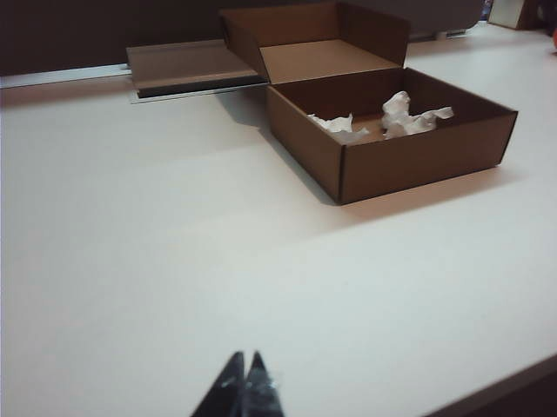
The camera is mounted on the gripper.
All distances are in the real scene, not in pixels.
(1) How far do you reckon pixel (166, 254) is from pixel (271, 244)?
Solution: 3.4 inches
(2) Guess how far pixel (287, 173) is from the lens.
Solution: 16.8 inches
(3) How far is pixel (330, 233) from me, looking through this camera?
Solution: 13.5 inches
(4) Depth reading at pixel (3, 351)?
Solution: 9.8 inches
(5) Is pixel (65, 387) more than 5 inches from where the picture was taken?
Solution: yep
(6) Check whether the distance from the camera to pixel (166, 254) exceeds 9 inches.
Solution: yep
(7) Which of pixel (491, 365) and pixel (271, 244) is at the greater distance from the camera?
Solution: pixel (271, 244)
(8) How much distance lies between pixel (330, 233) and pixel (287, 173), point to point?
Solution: 4.3 inches
